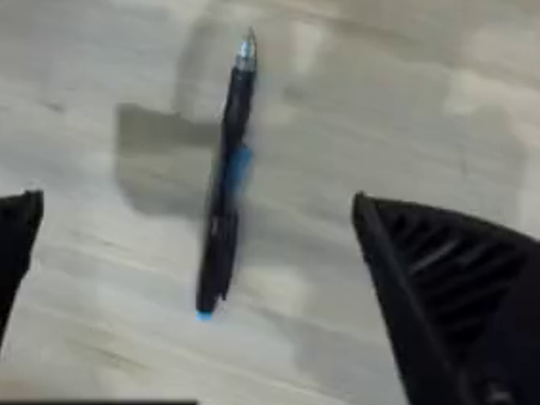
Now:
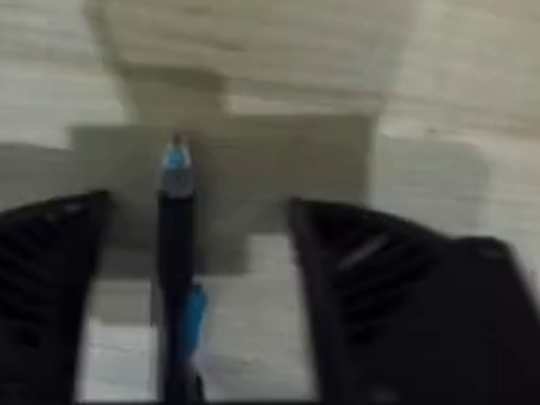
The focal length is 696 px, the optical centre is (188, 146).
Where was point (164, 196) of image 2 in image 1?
[236, 69]
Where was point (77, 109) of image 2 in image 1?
[193, 14]
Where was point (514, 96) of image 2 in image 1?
[451, 36]
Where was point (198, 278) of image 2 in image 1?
[248, 137]
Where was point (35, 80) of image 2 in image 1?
out of view
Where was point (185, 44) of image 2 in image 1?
out of view
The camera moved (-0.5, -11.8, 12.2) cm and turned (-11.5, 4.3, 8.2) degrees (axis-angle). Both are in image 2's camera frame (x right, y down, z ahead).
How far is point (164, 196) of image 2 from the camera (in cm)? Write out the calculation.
Match in image 1: (236, 69)
Lens distortion: small
Without the rotation = (236, 69) rotated by (11.5, -4.3, -8.2) degrees = (162, -80)
Parallax in y = -80 - 196 = -276 px
Pixels from centre = -80 - 146 = -226 px
Depth = (focal length * move down - pixels from centre * move ahead) / parallax = (696 * (-11.8) - (-226) * 12.2) / (-276) = (-8212.8 - (-2757.2)) / (-276) = -5455.6 / (-276) = 19.8 cm
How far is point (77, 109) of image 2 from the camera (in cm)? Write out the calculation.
Match in image 1: (193, 14)
Lens distortion: small
Without the rotation = (193, 14) rotated by (11.5, -4.3, -8.2) degrees = (109, -134)
Parallax in y = -134 - 109 = -243 px
Pixels from centre = -134 - 146 = -280 px
Depth = (focal length * move down - pixels from centre * move ahead) / parallax = (696 * (-11.8) - (-280) * 12.2) / (-243) = (-8212.8 - (-3416)) / (-243) = -4796.8 / (-243) = 19.7 cm
